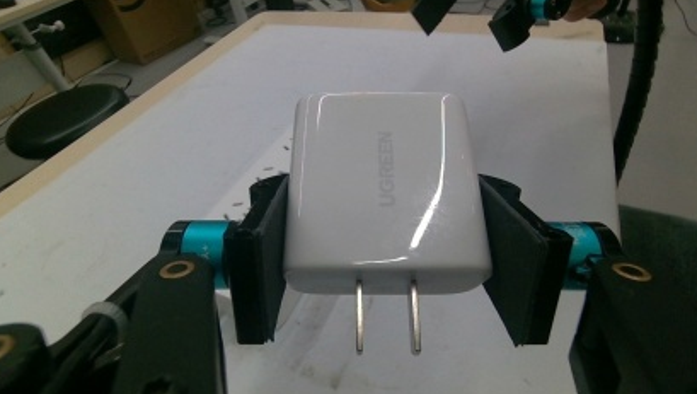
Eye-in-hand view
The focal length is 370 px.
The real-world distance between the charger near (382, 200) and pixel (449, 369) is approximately 0.157 meters.
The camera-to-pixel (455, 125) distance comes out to 0.108 meters.
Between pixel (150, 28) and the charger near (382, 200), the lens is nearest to the charger near (382, 200).
